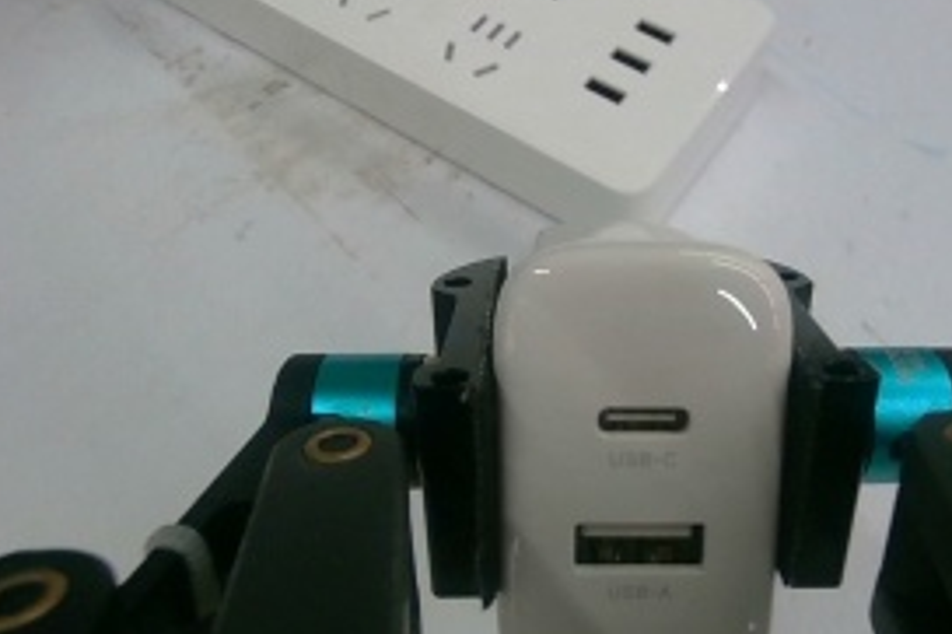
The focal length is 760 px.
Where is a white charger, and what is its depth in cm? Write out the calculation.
Location: (642, 313)
Edges: (505, 465), (778, 465)
Span in pixels = 778 - 505 = 273 px
Physical span: about 3.4 cm
Distance = focal length * physical span / span in pixels = 760 * 3.4 / 273 = 9.5 cm
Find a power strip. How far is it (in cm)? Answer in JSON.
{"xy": [554, 57], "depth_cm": 22.5}
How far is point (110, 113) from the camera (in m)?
0.259
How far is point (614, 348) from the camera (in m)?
0.092
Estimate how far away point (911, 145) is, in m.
0.248
